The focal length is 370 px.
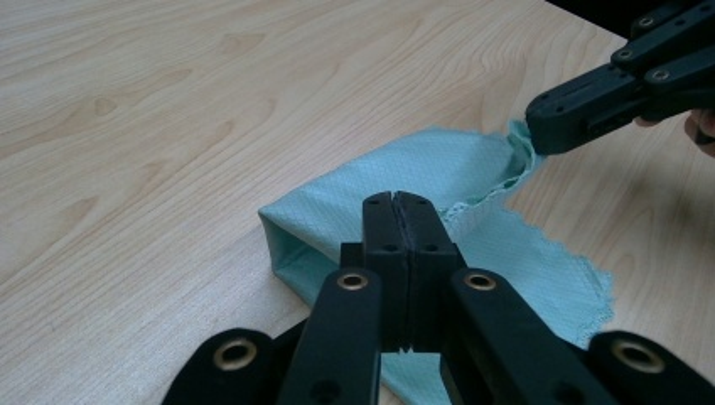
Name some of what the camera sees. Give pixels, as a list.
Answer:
- cloth (422, 172)

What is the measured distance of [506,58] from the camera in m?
0.32

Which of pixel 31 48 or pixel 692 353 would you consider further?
pixel 31 48

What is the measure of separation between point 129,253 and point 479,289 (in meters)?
0.16

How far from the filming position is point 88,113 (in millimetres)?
211

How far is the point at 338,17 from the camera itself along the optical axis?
31.5cm

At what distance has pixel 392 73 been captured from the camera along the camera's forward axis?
10.99 inches

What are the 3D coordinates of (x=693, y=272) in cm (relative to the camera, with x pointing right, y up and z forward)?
(19.3, -4.0, 20.9)

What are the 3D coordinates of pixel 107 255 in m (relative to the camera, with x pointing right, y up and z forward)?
(-0.113, -0.024, 0.164)

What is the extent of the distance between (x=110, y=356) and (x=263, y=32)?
0.24 metres

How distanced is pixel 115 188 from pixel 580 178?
27.7 cm

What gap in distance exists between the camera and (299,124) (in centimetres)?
23.2

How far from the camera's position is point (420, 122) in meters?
0.25

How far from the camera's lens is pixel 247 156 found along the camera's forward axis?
0.21 metres

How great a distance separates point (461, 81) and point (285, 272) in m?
0.21

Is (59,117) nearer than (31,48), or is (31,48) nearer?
(59,117)

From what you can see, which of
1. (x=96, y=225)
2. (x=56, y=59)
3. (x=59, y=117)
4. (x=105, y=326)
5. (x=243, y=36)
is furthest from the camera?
(x=243, y=36)

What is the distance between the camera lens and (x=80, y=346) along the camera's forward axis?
0.463 feet
